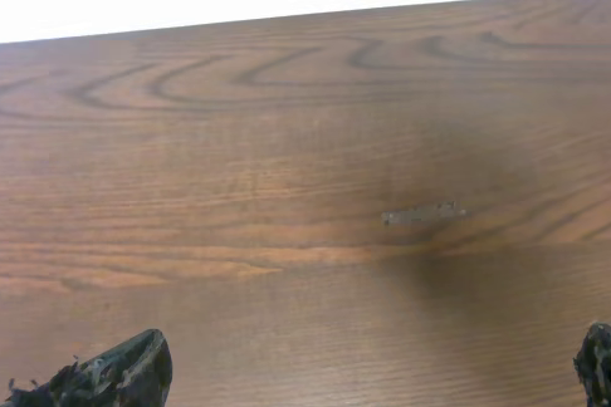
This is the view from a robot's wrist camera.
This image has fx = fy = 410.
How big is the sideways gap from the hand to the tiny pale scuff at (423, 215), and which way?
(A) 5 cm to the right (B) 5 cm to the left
(A)
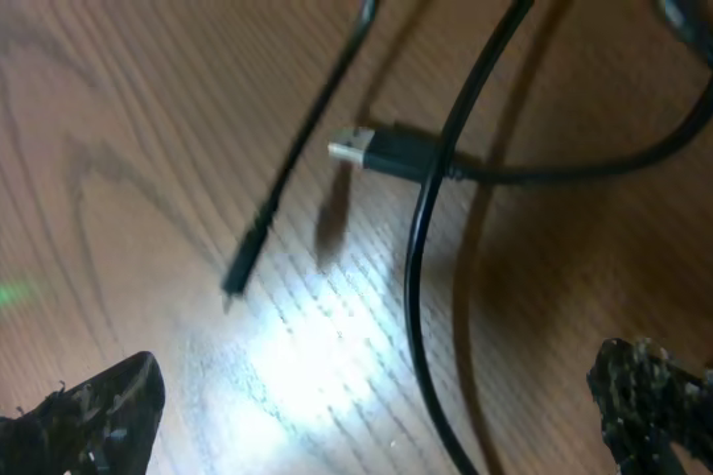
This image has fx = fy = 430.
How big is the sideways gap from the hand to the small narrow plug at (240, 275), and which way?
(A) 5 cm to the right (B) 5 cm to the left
(B)
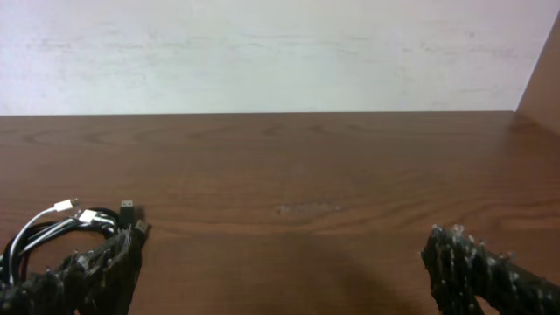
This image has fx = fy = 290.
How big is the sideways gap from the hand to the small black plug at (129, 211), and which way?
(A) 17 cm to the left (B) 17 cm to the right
(A)
